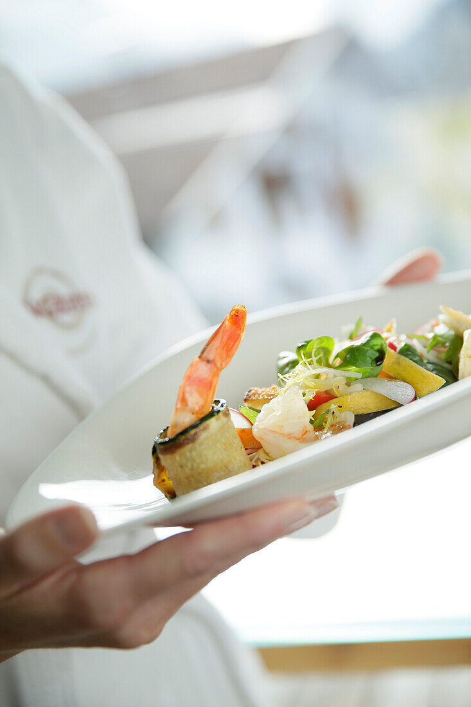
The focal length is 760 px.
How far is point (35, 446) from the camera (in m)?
0.549
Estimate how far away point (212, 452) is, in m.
0.355
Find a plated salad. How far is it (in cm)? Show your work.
Position in the image: (302, 396)
Endpoints: (153, 450), (470, 333)
Apparent span = √((470 − 153)² + (450 − 333)²) = 338 px
True span ≈ 17.7 cm
Depth = focal length × true span ÷ apparent span = 760 × 17.7 ÷ 338 = 39.8 cm
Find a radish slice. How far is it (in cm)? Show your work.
Position in the image: (391, 389)
Endpoints: (361, 380), (414, 396)
Apparent span = √((414 − 361)² + (396 − 380)²) = 55 px
True span ≈ 2.9 cm
Depth = focal length × true span ÷ apparent span = 760 × 2.9 ÷ 55 = 40.1 cm
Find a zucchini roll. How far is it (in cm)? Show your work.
Position in the image: (199, 454)
Endpoints: (154, 481), (236, 431)
Apparent span = √((236 − 154)² + (481 − 431)²) = 96 px
True span ≈ 4.5 cm
Depth = focal length × true span ÷ apparent span = 760 × 4.5 ÷ 96 = 35.6 cm
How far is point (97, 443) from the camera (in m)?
0.419
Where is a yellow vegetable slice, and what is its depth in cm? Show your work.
Position in the image: (359, 403)
Endpoints: (316, 407), (398, 402)
Apparent span = √((398 − 316)² + (407 − 402)²) = 82 px
True span ≈ 4.2 cm
Depth = focal length × true span ÷ apparent span = 760 × 4.2 ÷ 82 = 38.9 cm
